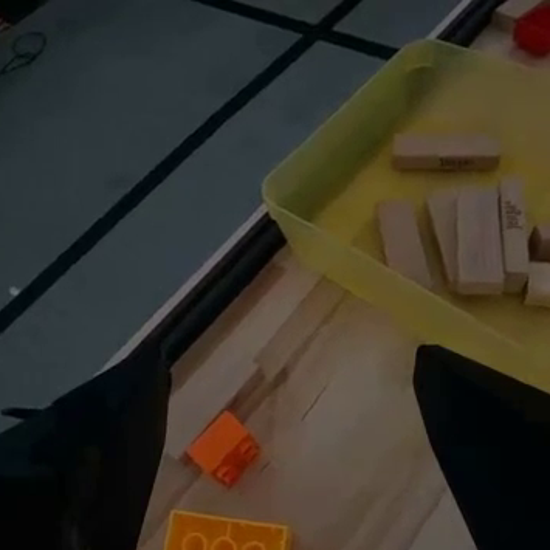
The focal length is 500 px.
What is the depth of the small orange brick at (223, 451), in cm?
27.1
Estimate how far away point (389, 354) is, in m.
0.315
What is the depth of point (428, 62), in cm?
37.6
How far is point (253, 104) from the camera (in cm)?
181.6
